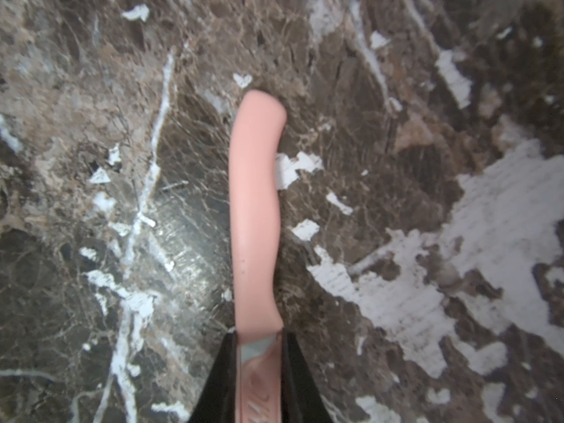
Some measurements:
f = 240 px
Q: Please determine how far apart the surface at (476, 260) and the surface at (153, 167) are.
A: about 134 mm
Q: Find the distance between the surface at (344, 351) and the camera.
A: about 102 mm
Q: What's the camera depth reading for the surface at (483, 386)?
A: about 107 mm
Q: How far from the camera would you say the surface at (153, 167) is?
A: about 91 mm
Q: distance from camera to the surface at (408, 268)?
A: about 101 mm
